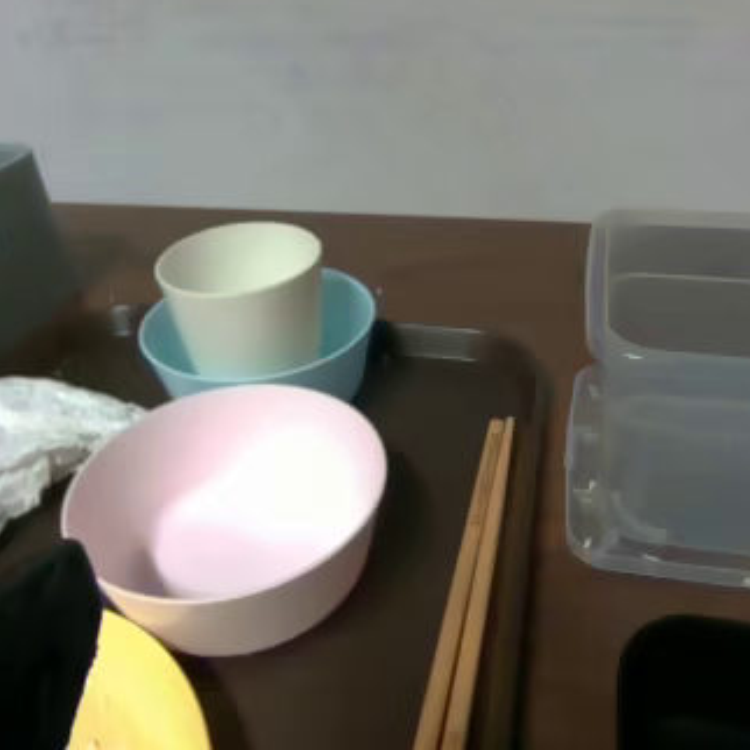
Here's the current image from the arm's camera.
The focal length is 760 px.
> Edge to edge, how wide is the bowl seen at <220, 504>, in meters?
0.115 m
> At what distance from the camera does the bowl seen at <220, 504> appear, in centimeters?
33.1 cm
